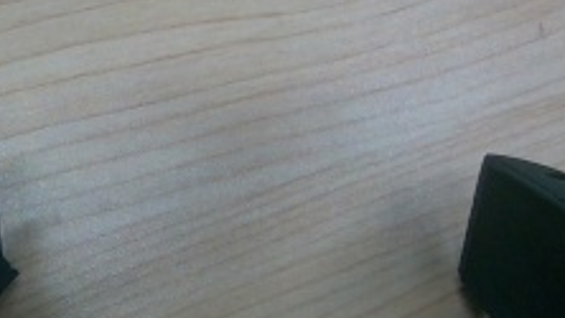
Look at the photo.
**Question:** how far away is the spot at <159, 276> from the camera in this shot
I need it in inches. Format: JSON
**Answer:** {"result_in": 3.8}

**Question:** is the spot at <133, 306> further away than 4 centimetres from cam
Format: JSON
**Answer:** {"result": true}

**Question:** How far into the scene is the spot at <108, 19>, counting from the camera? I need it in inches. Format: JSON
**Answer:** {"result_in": 4.7}

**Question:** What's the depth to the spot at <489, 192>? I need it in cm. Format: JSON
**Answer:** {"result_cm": 8.8}

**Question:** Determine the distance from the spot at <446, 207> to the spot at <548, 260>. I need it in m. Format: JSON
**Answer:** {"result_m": 0.034}

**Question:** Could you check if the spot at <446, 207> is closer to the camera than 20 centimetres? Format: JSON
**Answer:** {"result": true}

